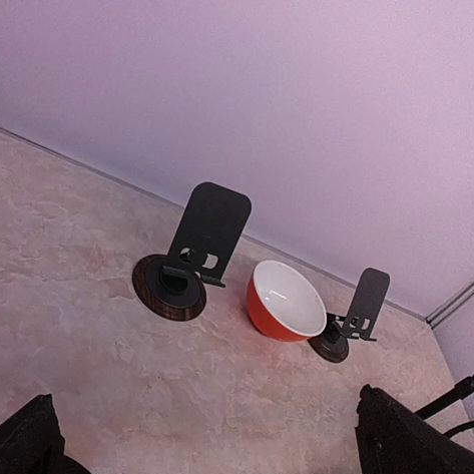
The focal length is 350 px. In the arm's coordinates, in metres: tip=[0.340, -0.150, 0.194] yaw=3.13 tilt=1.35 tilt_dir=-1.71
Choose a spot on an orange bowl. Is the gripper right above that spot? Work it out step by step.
Orange bowl: at (286, 308)
Spot straight below the gripper: below the picture
Offset right in the picture ≈ 0.226 m
Offset up in the picture ≈ 0.251 m
Picture right, in the arm's axes = (cos(yaw), sin(yaw)) = (cos(3.13), sin(3.13)) = (-1.000, 0.012)
Picture up, in the arm's axes = (-sin(yaw), cos(yaw)) = (-0.012, -1.000)
Move = offset right × picture right + offset up × picture up = 0.226 × (-1.000, 0.012) + 0.251 × (-0.012, -1.000) = (-0.229, -0.248) m
Target = tip + move = (0.340, -0.150) + (-0.229, -0.248) = (0.111, -0.398) m
Distance to move = √((-0.229)² + (-0.248)²) = 0.338 m
Lined up (within 0.02 m)? 0.338 ≥ 0.02, so no
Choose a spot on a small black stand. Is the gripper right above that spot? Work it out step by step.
Small black stand: at (167, 285)
Spot straight below the gripper: below the picture
Offset right in the picture ≈ 0.057 m
Offset up in the picture ≈ 0.226 m
Picture right, in the arm's axes = (cos(yaw), sin(yaw)) = (cos(3.13), sin(3.13)) = (-1.000, 0.012)
Picture up, in the arm's axes = (-sin(yaw), cos(yaw)) = (-0.012, -1.000)
Move = offset right × picture right + offset up × picture up = 0.057 × (-1.000, 0.012) + 0.226 × (-0.012, -1.000) = (-0.060, -0.225) m
Target = tip + move = (0.340, -0.150) + (-0.060, -0.225) = (0.280, -0.375) m
Distance to move = √((-0.060)² + (-0.225)²) = 0.233 m
Lined up (within 0.02 m)? 0.233 ≥ 0.02, so no
